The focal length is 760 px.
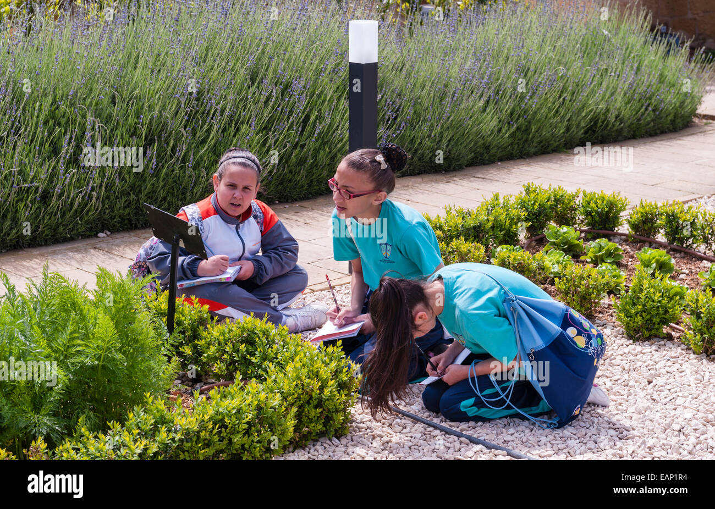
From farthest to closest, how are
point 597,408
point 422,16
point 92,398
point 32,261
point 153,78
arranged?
point 422,16 → point 153,78 → point 32,261 → point 597,408 → point 92,398

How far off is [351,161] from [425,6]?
8.86 meters

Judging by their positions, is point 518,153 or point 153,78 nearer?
point 153,78

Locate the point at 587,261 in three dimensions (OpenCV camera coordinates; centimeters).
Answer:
(158, 5, 525)

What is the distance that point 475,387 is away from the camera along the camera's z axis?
323cm

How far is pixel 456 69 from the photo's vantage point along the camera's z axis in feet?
29.7

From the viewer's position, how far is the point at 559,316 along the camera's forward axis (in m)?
3.18

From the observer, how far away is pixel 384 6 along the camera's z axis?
11445 mm

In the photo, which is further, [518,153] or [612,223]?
[518,153]

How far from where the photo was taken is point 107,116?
20.6 feet

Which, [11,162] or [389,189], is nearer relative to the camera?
[389,189]

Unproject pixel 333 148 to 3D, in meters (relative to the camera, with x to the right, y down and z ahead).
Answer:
(-0.24, -1.05, 7.52)

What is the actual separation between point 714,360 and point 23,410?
3217mm

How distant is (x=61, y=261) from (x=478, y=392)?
334 centimetres

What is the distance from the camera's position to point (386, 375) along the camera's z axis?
300cm

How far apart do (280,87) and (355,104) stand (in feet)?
9.21

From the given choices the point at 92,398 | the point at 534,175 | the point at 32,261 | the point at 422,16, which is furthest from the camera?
the point at 422,16

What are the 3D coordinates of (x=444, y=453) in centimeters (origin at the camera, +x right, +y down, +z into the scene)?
(34, 78, 299)

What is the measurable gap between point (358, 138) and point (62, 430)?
271cm

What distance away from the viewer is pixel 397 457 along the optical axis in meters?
2.97

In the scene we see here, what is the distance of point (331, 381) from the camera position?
3.03 metres

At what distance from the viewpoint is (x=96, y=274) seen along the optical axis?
2.97 m

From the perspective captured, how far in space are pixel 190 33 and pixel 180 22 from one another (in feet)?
1.66
